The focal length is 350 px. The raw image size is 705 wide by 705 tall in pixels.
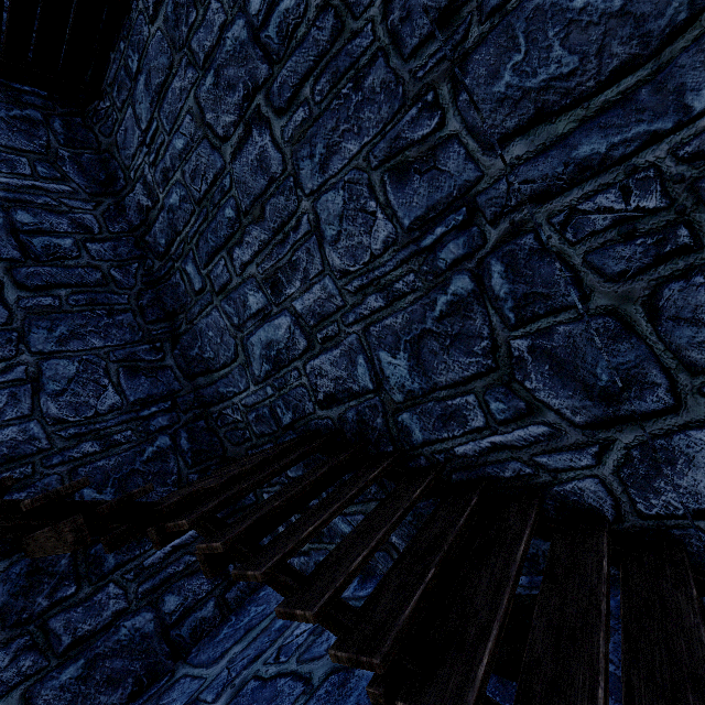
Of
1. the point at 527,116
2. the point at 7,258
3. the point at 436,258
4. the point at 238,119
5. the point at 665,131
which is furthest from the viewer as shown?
the point at 7,258

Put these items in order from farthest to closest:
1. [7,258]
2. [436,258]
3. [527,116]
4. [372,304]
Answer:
[7,258] > [372,304] > [436,258] > [527,116]

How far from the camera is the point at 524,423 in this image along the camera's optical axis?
8.66ft

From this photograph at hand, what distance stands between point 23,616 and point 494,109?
577 cm

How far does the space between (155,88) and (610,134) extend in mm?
5165

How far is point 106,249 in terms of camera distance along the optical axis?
509 centimetres

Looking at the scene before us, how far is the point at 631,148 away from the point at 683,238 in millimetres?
587

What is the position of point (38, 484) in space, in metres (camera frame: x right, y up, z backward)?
(-3.27, -1.37, -3.66)

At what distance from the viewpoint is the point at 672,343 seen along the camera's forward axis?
2.06 m

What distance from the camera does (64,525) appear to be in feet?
7.04

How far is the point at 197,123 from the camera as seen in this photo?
164 inches

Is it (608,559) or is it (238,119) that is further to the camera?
(238,119)

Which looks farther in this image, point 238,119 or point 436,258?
point 238,119

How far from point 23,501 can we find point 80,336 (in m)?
2.94

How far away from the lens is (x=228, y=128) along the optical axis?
12.7ft

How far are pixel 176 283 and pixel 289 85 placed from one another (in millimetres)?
3061

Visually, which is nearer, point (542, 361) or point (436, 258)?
point (542, 361)

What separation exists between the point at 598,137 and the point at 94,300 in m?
5.60

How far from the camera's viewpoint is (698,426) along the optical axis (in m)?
2.07

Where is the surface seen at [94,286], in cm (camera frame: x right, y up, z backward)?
(-350, 89, -478)

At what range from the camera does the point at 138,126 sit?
491 cm

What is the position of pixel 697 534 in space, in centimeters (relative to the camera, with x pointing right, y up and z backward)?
(212, -112, -216)

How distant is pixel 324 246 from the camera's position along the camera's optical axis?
3418 mm
